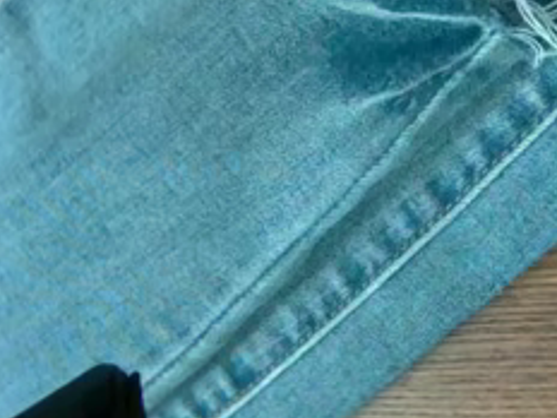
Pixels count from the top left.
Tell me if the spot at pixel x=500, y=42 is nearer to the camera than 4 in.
No.
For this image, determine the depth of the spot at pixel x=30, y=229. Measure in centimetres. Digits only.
25.3
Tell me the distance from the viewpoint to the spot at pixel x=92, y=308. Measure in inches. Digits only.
9.7
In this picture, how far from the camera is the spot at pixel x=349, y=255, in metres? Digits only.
0.198
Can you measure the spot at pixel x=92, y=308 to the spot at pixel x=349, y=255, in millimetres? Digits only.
88
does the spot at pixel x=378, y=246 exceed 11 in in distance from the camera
No.
